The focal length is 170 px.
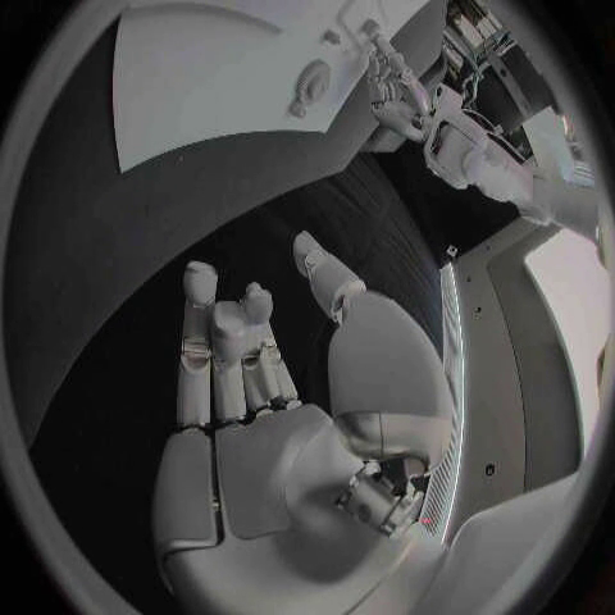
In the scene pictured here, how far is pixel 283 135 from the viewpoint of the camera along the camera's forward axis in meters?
0.249

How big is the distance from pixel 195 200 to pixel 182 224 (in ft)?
0.125

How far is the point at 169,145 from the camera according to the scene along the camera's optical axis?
0.355 feet

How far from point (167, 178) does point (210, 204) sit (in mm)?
104

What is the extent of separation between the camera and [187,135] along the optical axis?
116 mm

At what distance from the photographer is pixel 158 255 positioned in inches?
8.15

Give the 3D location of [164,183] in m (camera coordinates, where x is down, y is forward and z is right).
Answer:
(-0.113, 0.140, -0.158)

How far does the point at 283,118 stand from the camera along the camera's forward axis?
0.201 metres

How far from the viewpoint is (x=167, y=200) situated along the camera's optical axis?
0.160 meters

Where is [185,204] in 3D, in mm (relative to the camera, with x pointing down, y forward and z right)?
(-115, 193, -165)

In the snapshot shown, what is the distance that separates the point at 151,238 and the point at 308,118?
0.299 metres

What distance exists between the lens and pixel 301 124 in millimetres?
244

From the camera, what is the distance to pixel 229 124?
0.483ft

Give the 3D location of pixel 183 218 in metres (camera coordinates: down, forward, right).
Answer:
(-0.106, 0.210, -0.178)

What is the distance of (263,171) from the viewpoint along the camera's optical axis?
0.293 m
